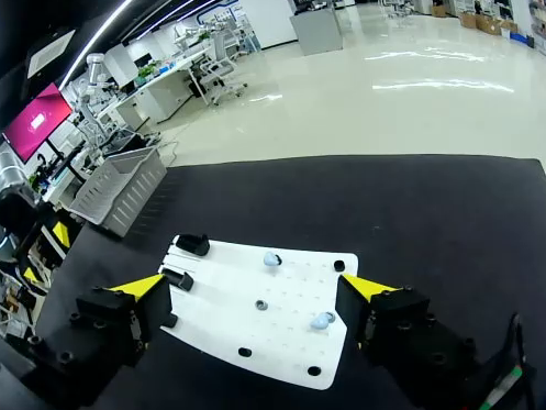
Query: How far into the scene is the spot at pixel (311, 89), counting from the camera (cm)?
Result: 233.1 centimetres
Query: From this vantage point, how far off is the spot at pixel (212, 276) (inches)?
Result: 12.0 inches
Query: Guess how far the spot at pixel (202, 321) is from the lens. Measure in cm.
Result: 26.4 centimetres
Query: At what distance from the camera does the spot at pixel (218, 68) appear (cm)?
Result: 297.8 centimetres
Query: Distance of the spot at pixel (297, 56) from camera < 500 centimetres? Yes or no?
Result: Yes
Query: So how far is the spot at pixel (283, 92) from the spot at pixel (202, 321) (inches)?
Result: 105.3 inches
